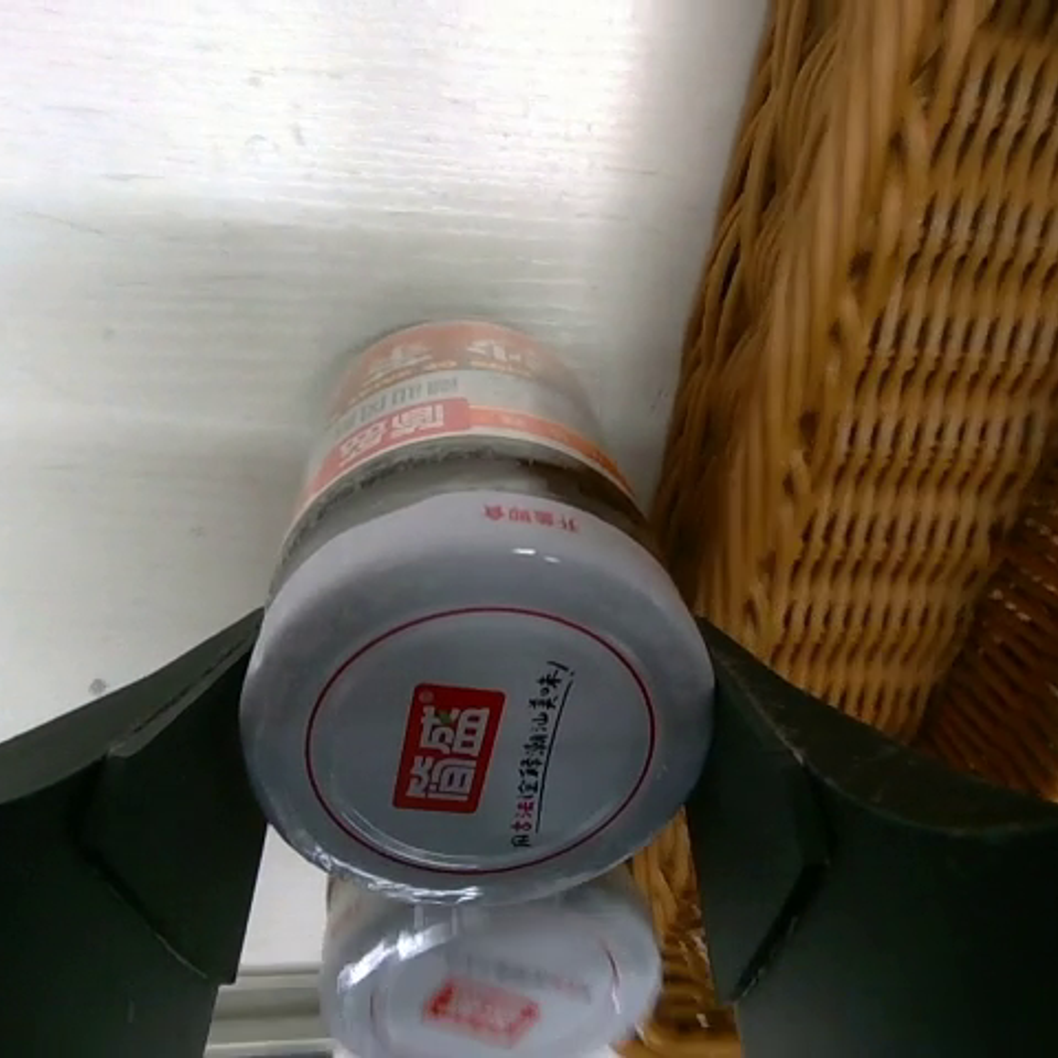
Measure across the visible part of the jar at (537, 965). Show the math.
True size ~ 5.9 cm
Opposite edges: (321, 975), (658, 960)
Size in pixels = sqrt((658 - 321)**2 + (975 - 960)**2) = 337 px
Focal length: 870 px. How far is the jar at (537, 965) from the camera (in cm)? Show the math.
Distance = focal length * true size / size in pixels = 870 * 5.9 / 337 = 15.2 cm
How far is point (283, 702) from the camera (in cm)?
10.7
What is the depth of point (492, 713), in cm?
10.9
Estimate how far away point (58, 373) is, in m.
0.182
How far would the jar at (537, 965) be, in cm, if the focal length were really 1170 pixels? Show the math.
Distance = focal length * true size / size in pixels = 1170 * 5.9 / 337 = 20.5 cm
